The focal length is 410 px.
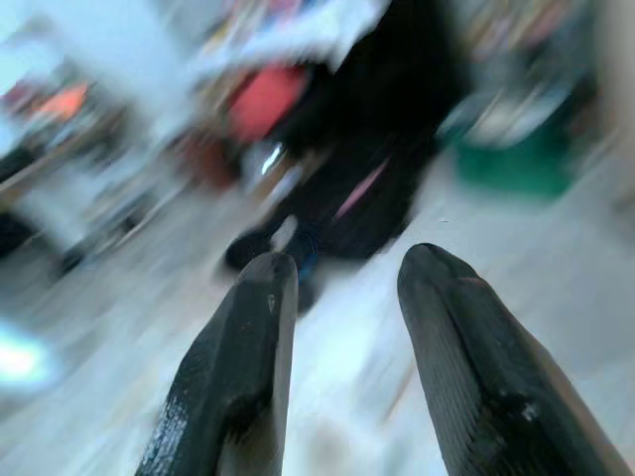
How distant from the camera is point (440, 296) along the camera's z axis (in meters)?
0.075

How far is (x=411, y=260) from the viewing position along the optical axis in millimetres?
94

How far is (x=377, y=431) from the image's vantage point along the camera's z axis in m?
0.877

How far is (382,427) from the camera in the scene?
878 millimetres

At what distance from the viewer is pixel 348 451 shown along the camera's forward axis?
34.31 inches

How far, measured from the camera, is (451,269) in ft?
0.266

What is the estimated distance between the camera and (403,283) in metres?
0.103

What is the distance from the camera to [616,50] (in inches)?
33.07

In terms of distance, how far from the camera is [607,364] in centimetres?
82.0
